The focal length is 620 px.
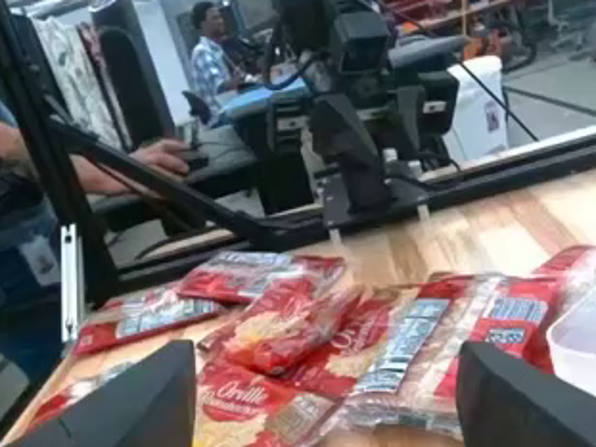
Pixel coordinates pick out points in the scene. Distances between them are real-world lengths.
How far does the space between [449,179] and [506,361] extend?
0.721m

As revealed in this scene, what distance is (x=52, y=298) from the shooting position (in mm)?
846

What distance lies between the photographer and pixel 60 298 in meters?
0.833

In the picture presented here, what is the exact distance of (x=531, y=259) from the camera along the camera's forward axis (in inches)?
22.30

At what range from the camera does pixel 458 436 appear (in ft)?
1.116

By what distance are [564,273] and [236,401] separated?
9.71 inches

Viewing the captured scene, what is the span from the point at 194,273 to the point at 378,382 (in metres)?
0.400

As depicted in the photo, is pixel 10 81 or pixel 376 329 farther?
pixel 10 81

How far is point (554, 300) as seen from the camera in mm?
408

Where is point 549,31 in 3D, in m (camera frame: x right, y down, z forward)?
(1.807, -1.375, 4.632)

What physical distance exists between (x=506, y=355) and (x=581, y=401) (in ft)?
0.052

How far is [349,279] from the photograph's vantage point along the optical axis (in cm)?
64.3

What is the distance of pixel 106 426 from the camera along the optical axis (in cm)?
7.2

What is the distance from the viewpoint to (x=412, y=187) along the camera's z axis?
0.781 meters

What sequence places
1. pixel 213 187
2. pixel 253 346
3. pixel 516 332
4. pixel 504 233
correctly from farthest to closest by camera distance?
1. pixel 213 187
2. pixel 504 233
3. pixel 253 346
4. pixel 516 332

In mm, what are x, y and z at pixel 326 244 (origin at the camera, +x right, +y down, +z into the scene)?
(34, 27, 763)

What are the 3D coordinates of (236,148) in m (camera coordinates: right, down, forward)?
(-0.125, -0.149, 1.264)

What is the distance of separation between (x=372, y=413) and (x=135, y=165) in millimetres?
520

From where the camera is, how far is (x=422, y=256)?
64.7 cm

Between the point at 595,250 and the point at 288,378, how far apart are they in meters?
0.247

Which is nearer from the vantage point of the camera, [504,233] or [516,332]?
[516,332]

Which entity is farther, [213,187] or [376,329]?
[213,187]

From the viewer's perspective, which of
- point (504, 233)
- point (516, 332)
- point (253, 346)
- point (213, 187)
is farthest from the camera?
point (213, 187)
